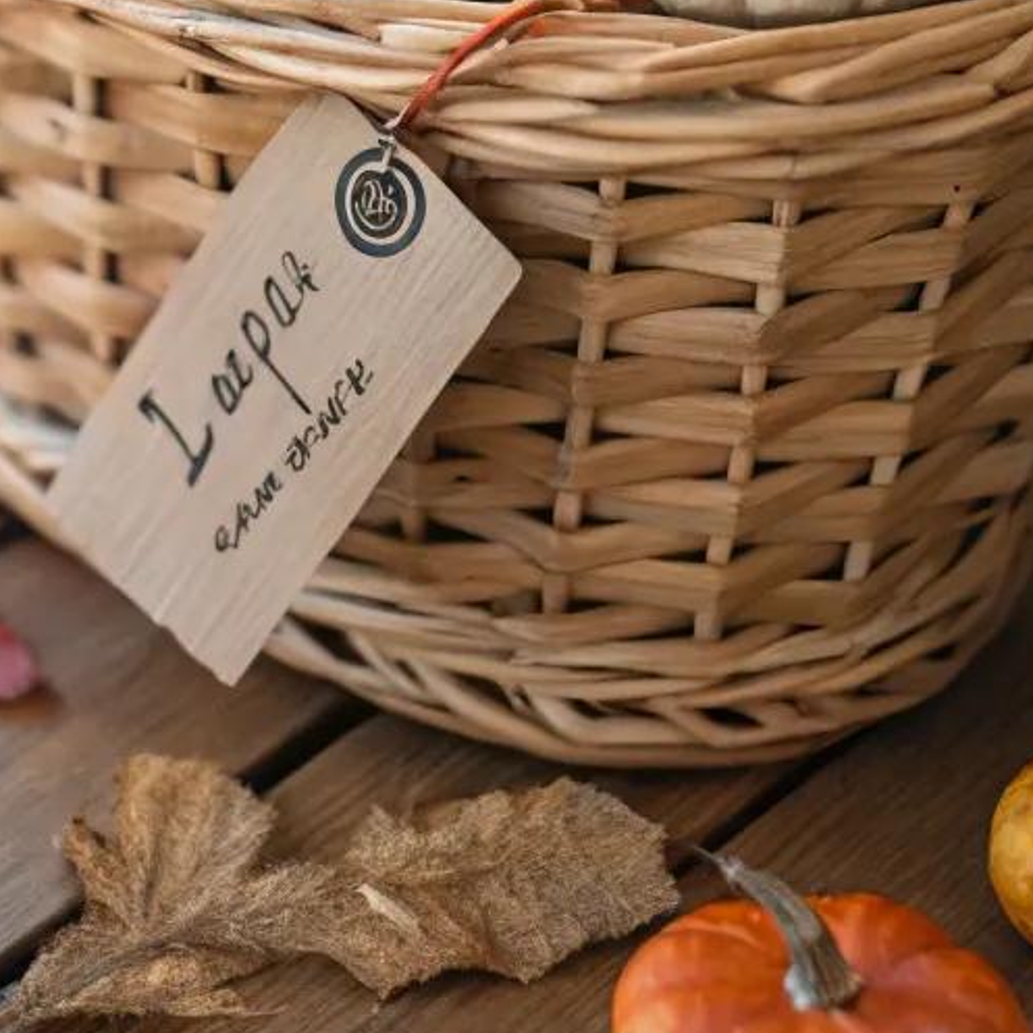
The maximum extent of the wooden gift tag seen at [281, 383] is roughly 9.6 centimeters.
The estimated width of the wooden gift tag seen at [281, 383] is 5.0 centimeters.
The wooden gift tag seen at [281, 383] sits 92.9 centimeters from the camera.
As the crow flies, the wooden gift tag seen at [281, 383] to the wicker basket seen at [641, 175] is 8.6 centimeters.
